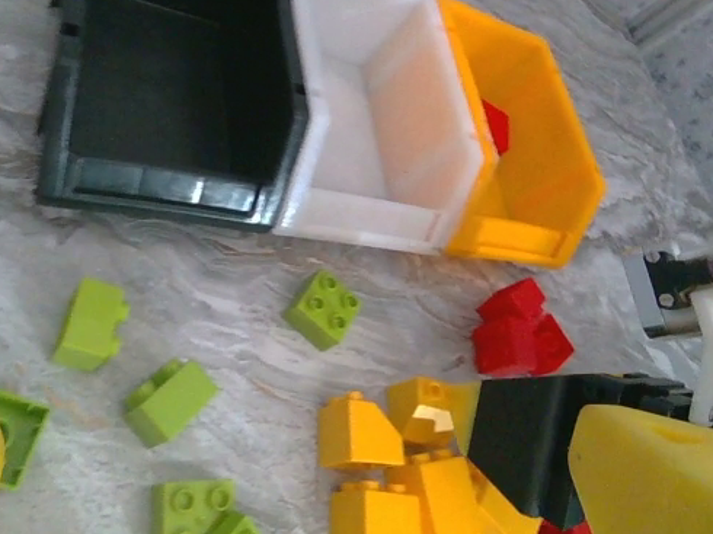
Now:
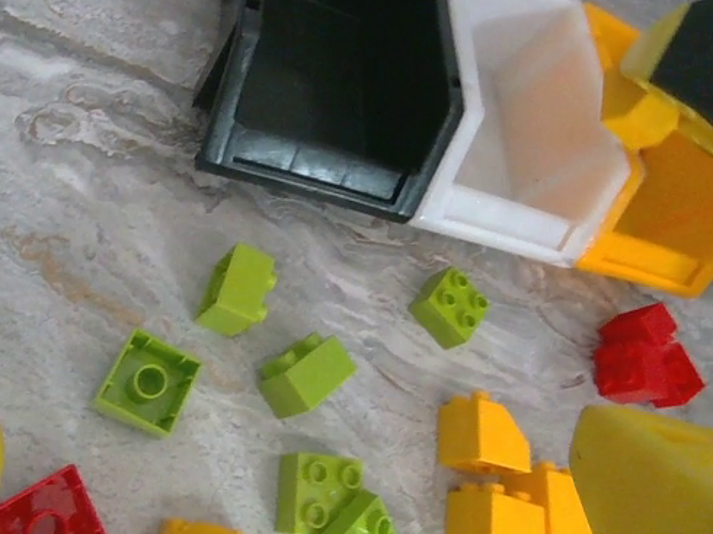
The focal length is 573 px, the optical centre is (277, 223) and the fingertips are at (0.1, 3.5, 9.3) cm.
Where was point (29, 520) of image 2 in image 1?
out of view
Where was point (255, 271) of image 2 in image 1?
[103, 305]
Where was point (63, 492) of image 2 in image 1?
out of view
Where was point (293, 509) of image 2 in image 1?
out of view
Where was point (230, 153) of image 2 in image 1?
[69, 185]
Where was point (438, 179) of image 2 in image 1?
[294, 187]
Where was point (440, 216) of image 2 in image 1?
[303, 221]
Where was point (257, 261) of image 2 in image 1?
[105, 295]
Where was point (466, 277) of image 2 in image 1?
[337, 277]
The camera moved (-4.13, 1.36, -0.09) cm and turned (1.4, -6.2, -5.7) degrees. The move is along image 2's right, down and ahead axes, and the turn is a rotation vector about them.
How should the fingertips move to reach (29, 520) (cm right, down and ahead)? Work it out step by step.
Match in image 1: out of view, so can't triangulate
Estimated depth ≈ 19.1 cm
Right of the camera ≈ -8.4 cm
Down from the camera ≈ 10.0 cm
Offset = (right, down, depth) - fingertips = (-8.4, 10.0, 19.1) - (0.1, 3.5, 9.3) = (-8.5, 6.5, 9.8) cm
Is that point where the fingertips would close? no
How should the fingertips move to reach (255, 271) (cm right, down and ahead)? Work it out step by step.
Match in image 1: (103, 305)
Lens distortion: small
Without the rotation = (103, 305) rotated by (-1.4, 6.2, 5.7) degrees = (161, 303)
Parallax in x = 161 - 255 = -94 px
Pixels from centre = 161 - 277 = -116 px
Depth = (focal length * move right - pixels from centre * move ahead) / parallax = (573 * (-4.13) - (-116) * (-0.09)) / (-94) = (-2366.49 - 10.44) / (-94) = -2376.93 / (-94) = 25.3 cm
Right of the camera = (x - centre x) * depth / focal length = (255 - 277) * 25.3 / 573 = -1.0 cm
Down from the camera = (y - centre y) * depth / focal length = (271 - 223) * 25.3 / 573 = 2.1 cm
Offset = (right, down, depth) - fingertips = (-1.0, 2.1, 25.3) - (0.1, 3.5, 9.3) = (-1.1, -1.4, 16.0) cm
Is that point where the fingertips would close? no
